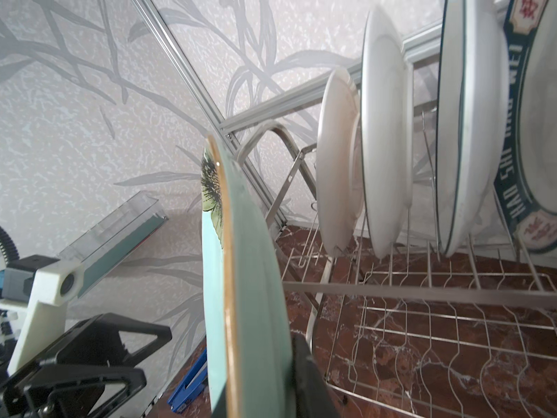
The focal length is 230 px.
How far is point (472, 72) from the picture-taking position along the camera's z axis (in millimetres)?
110

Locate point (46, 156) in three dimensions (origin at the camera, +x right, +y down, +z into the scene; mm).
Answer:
(-516, -109, 505)

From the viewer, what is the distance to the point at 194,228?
0.732 meters

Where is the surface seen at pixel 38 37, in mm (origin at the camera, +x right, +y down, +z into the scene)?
(-514, -344, 487)

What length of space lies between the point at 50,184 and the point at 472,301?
28.91 inches

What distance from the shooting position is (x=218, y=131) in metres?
0.757

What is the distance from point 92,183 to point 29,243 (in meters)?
0.171

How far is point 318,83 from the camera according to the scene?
44.1cm

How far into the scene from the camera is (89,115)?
0.549 metres

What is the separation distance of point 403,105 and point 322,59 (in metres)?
0.342

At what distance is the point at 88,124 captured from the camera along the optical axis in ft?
1.804

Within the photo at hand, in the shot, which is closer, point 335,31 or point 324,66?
point 335,31

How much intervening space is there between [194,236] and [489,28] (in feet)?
2.419

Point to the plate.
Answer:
(252, 289)

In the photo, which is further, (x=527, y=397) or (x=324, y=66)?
(x=324, y=66)

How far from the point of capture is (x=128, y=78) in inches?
23.53

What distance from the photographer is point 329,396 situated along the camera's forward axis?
0.064m

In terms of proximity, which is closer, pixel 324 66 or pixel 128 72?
pixel 324 66
